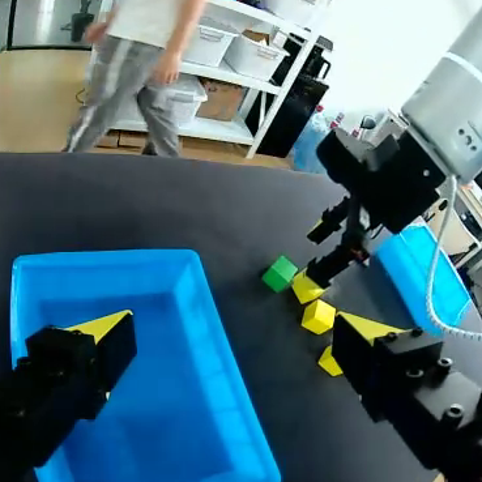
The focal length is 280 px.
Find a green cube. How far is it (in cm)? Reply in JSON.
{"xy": [282, 269], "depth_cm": 34.2}
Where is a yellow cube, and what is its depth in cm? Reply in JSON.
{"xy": [318, 320], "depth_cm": 30.8}
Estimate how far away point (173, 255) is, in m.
0.244
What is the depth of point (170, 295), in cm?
28.4
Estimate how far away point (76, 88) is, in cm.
168.9
